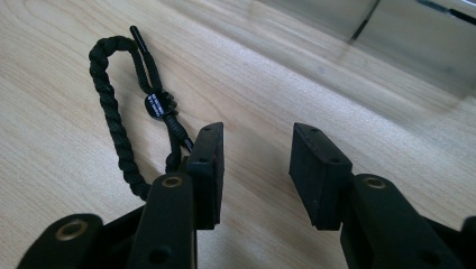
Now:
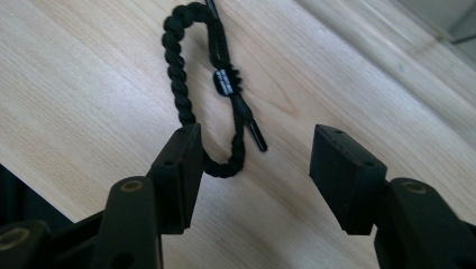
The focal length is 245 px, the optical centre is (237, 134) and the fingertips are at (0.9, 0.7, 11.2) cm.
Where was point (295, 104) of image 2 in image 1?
[230, 118]
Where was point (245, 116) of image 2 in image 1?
[178, 134]
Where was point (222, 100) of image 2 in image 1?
[159, 125]
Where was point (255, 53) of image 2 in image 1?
[186, 78]
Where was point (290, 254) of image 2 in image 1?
out of view
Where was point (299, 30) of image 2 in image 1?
[222, 53]
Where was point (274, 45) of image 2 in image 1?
[202, 68]
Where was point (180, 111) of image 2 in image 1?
[114, 140]
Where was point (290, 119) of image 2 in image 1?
[226, 134]
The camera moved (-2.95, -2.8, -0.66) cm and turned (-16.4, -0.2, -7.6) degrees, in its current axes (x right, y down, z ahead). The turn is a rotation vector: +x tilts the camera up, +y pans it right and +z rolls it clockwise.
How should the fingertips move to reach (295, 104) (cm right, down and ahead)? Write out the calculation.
In image 1: (230, 118)
Lens distortion: small
Without the rotation = (230, 118) rotated by (16.4, 0.2, 7.6) degrees = (238, 44)
Disparity in y = 44 - 104 = -60 px
Pixels from centre = 44 - 134 = -90 px
Depth = (focal length * move down - pixels from centre * move ahead) / disparity = (245 * (-2.8) - (-90) * (-0.66)) / (-60) = (-686 - 59.4) / (-60) = -745.4 / (-60) = 12.4 cm
Right of the camera = (x - centre x) * depth / focal length = (295 - 237) * 12.4 / 245 = 2.9 cm
Down from the camera = (y - centre y) * depth / focal length = (104 - 134) * 12.4 / 245 = -1.5 cm
Offset = (right, down, depth) - fingertips = (2.9, -1.5, 12.4) - (0.9, 0.7, 11.2) = (2.0, -2.2, 1.2) cm
If I closed now, would that point be between the fingertips? no
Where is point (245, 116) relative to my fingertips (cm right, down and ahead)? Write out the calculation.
In image 1: (178, 134)
Lens distortion: small
Without the rotation = (178, 134) rotated by (16.4, 0.2, 7.6) degrees = (182, 54)
Disparity in x = 182 - 245 = -63 px
Pixels from centre = 182 - 237 = -55 px
Depth = (focal length * move right - pixels from centre * move ahead) / disparity = (245 * (-2.95) - (-55) * (-0.66)) / (-63) = (-722.75 - 36.3) / (-63) = -759.05 / (-63) = 12.0 cm
Right of the camera = (x - centre x) * depth / focal length = (245 - 237) * 12.0 / 245 = 0.4 cm
Down from the camera = (y - centre y) * depth / focal length = (116 - 134) * 12.0 / 245 = -0.9 cm
Offset = (right, down, depth) - fingertips = (0.4, -0.9, 12.0) - (0.9, 0.7, 11.2) = (-0.5, -1.6, 0.8) cm
If I closed now, would that point be between the fingertips? maybe
